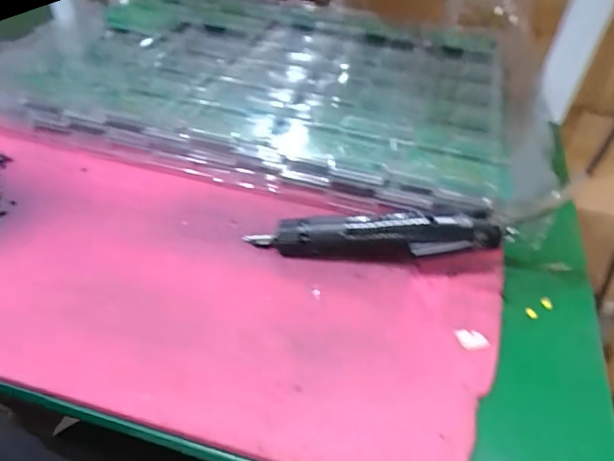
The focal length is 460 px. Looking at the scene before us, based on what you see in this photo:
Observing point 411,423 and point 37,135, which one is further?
point 37,135

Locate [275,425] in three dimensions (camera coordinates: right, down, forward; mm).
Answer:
(-21, 134, 311)

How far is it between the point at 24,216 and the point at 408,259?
14.88 inches

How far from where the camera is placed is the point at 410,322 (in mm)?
370

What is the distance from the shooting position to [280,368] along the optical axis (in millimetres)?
344

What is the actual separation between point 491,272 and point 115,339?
1.066ft

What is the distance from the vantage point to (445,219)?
15.94 inches

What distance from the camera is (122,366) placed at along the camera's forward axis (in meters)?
0.340

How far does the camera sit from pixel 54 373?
33.1cm

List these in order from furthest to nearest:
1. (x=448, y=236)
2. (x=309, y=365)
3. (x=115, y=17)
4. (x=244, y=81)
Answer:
(x=115, y=17), (x=244, y=81), (x=448, y=236), (x=309, y=365)

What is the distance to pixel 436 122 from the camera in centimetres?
54.6

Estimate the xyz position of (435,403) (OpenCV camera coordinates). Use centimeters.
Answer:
(9.2, 12.4, 32.5)

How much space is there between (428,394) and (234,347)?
0.150m

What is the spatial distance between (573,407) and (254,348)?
23.8 centimetres

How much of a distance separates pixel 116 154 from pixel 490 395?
0.456m

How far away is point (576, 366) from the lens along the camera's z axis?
350 millimetres

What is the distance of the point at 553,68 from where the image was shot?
24.52 inches

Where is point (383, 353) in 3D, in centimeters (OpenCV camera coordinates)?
(5.9, 9.5, 35.2)

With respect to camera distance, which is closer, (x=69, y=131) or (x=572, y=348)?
(x=572, y=348)

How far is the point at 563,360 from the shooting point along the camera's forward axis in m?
0.354

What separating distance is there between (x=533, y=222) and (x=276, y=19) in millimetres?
574

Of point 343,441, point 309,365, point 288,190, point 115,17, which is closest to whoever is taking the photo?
point 343,441
